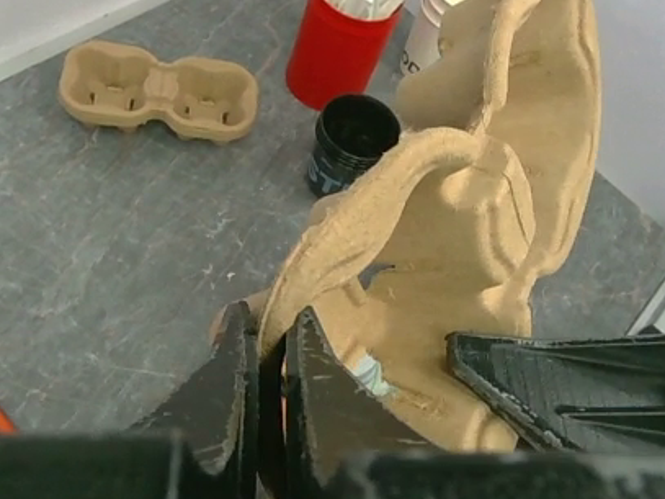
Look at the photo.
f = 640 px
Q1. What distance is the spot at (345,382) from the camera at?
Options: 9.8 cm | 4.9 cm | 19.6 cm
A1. 9.8 cm

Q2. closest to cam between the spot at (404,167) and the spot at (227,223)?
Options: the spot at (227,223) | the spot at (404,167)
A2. the spot at (404,167)

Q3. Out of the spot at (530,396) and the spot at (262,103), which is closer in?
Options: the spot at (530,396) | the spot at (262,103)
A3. the spot at (530,396)

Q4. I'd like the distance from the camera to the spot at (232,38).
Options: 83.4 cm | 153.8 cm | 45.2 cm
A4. 83.4 cm

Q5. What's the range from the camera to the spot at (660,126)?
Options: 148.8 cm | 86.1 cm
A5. 86.1 cm

